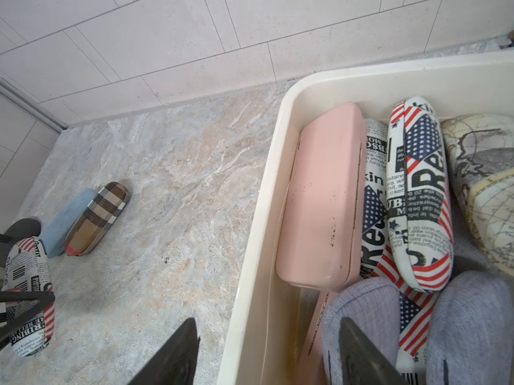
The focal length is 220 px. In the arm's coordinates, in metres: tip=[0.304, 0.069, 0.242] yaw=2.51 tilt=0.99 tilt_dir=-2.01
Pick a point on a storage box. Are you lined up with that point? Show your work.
Storage box: pixel (432, 63)
Where the gripper would land, going straight down: (307, 329)
Error right in the image ≈ 0.143 m
Error up in the image ≈ 0.200 m
Image right, in the arm's axes = (cos(yaw), sin(yaw)) = (cos(2.51), sin(2.51)) = (-0.807, 0.590)
Image up, in the arm's axes = (-sin(yaw), cos(yaw)) = (-0.590, -0.807)
Move = error right × image right + error up × image up = 0.143 × (-0.807, 0.590) + 0.200 × (-0.590, -0.807) = (-0.233, -0.077) m
Goal = tip + move = (0.304, 0.069) + (-0.233, -0.077) = (0.071, -0.008) m
Length of the move = √((-0.233)² + (-0.077)²) = 0.245 m
Lined up (within 0.02 m)? 0.245 ≥ 0.02, so no
